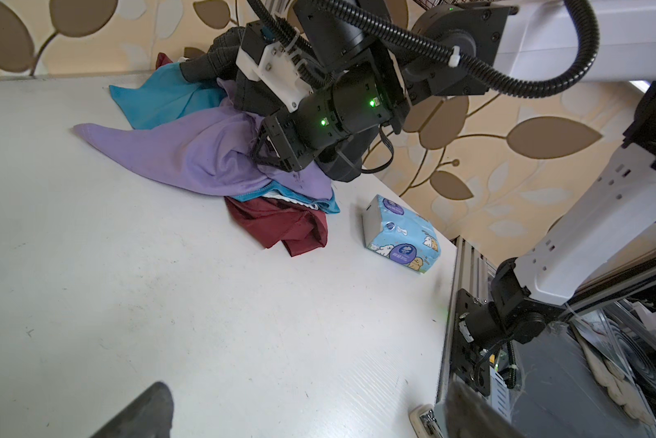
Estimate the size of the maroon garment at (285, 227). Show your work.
Real size ≈ 15.5 cm
Edges: (229, 212), (327, 239)
Apparent size = √((327 − 229)² + (239 − 212)²) = 102 px
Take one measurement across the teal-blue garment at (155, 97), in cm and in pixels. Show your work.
Real size ≈ 14.0 cm
Edges: (121, 109), (205, 80)
Apparent size = √((205 − 121)² + (109 − 80)²) = 89 px
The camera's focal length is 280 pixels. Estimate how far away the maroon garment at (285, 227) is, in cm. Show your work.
Depth = focal length × real size ÷ apparent size = 280 × 15.5 ÷ 102 = 42.5 cm
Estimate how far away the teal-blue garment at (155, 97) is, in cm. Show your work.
Depth = focal length × real size ÷ apparent size = 280 × 14.0 ÷ 89 = 44.0 cm
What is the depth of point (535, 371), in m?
0.534
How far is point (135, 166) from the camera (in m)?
0.379
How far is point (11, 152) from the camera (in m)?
0.313
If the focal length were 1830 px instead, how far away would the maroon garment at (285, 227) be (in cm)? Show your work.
Depth = focal length × real size ÷ apparent size = 1830 × 15.5 ÷ 102 = 278.1 cm
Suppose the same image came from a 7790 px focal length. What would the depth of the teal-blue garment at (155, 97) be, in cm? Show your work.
Depth = focal length × real size ÷ apparent size = 7790 × 14.0 ÷ 89 = 1225.4 cm
